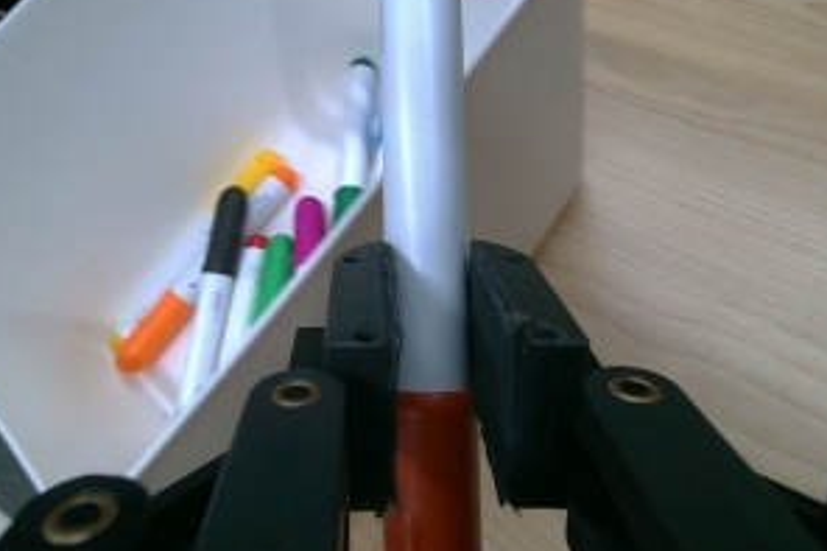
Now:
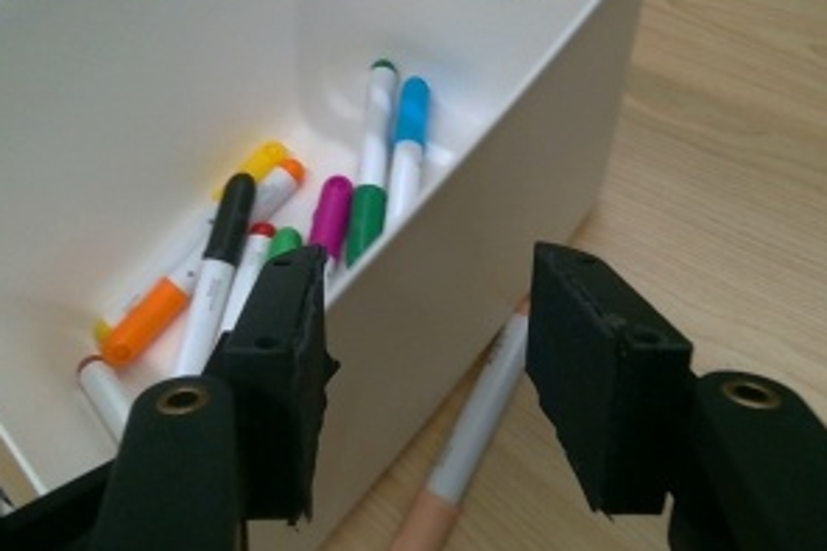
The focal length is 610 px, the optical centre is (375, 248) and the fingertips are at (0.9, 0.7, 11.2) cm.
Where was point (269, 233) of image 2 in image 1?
[262, 244]
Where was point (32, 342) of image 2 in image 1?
[50, 360]
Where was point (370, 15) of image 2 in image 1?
[344, 15]
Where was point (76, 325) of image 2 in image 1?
[91, 339]
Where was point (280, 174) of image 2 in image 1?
[273, 182]
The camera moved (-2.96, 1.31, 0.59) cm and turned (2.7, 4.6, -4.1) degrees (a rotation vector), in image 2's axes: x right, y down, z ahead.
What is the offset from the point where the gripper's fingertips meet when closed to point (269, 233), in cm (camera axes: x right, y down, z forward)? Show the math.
Same point in image 1: (262, 244)
Lens distortion: small
With the camera's turn undone = (262, 244) rotated by (-2.7, -4.6, 4.1) degrees = (210, 263)
Disparity in x = 210 - 269 = -59 px
Pixels from centre = 210 - 375 = -165 px
Depth = (focal length × move right - pixels from centre × move ahead) / disparity = (610 × (-2.96) - (-165) × 0.59) / (-59) = (-1805.6 - (-97.35)) / (-59) = -1708.25 / (-59) = 29.0 cm
Right of the camera = (x - centre x) × depth / focal length = (269 - 375) × 29.0 / 610 = -5.0 cm
Down from the camera = (y - centre y) × depth / focal length = (233 - 248) × 29.0 / 610 = -0.7 cm
From the fingertips = (right, down, depth) - fingertips = (-5.0, -0.7, 29.0) - (0.9, 0.7, 11.2) = (-5.9, -1.4, 17.8) cm
Between the fingers? no
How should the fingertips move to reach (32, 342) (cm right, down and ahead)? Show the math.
Same point in image 1: (50, 360)
Lens distortion: small
With the camera's turn undone = (50, 360) rotated by (-2.7, -4.6, 4.1) degrees = (-28, 369)
Disparity in x = -28 - 32 = -60 px
Pixels from centre = -28 - 375 = -403 px
Depth = (focal length × move right - pixels from centre × move ahead) / disparity = (610 × (-2.96) - (-403) × 0.59) / (-60) = (-1805.6 - (-237.77)) / (-60) = -1567.83 / (-60) = 26.1 cm
Right of the camera ≈ -14.8 cm
Down from the camera ≈ 4.1 cm
From the fingertips = (right, down, depth) - fingertips = (-14.8, 4.1, 26.1) - (0.9, 0.7, 11.2) = (-15.7, 3.4, 14.9) cm
Between the fingers? no
